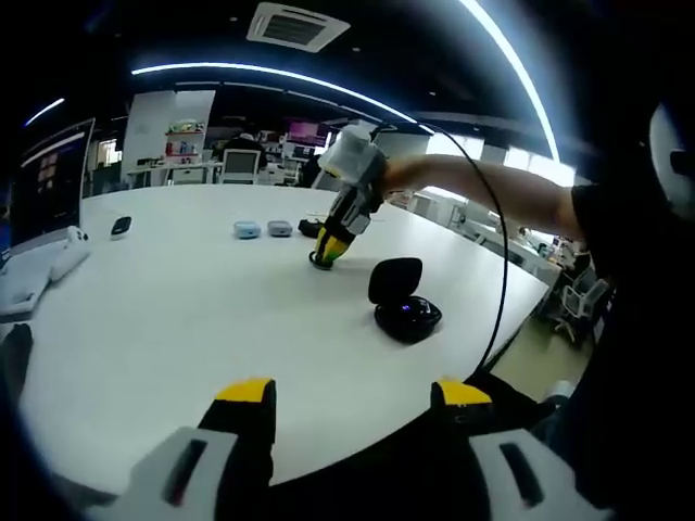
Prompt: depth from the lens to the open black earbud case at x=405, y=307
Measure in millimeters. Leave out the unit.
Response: 263

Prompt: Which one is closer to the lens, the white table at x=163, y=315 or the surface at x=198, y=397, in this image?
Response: surface at x=198, y=397

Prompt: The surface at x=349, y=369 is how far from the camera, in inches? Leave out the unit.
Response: 7.3

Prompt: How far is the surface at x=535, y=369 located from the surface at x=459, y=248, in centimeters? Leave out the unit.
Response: 162.9

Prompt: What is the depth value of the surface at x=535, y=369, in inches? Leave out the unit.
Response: 53.5

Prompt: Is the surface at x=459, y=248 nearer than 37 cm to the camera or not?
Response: No

